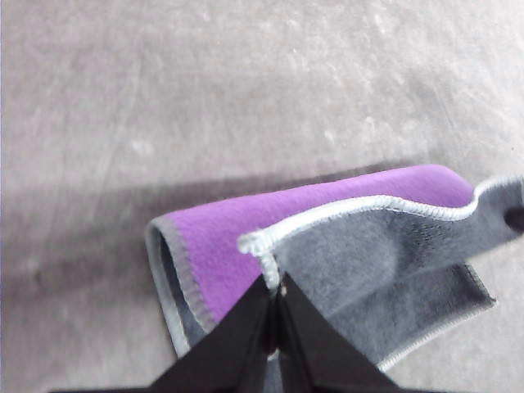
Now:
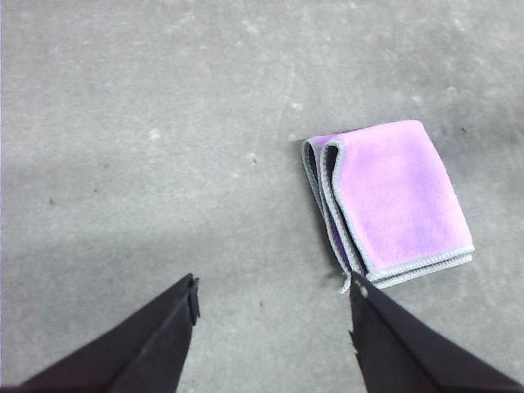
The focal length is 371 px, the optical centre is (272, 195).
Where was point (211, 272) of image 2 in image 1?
out of view
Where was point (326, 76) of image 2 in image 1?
[200, 90]
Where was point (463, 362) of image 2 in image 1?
on the gripper
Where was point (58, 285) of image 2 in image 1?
out of view
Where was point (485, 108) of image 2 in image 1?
[402, 149]
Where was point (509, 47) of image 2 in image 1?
[427, 63]
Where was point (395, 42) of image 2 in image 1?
[305, 39]
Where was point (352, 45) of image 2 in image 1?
[245, 36]
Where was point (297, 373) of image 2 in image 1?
out of view
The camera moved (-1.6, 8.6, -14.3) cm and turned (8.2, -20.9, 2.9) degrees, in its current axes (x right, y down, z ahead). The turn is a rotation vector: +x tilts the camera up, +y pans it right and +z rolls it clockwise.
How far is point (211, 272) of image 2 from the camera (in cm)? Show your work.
Same point in image 1: out of view, so can't triangulate
Depth by eye ≈ 26.5 cm
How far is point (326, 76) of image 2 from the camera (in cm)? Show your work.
Same point in image 1: (200, 90)
Lens distortion: small
With the camera's turn undone = (200, 90) rotated by (-8.2, 20.9, -2.9) degrees = (333, 147)
Shift in y = 147 − 76 = 71 px
Pixels from centre = 147 − 195 = -48 px
Depth = (focal length × move down − pixels from centre × move ahead) ÷ shift = (371 × 8.6 − (-48) × (-14.3)) ÷ 71 = (3190.6 − 686.4) ÷ 71 = 2504.2 ÷ 71 = 35.3 cm
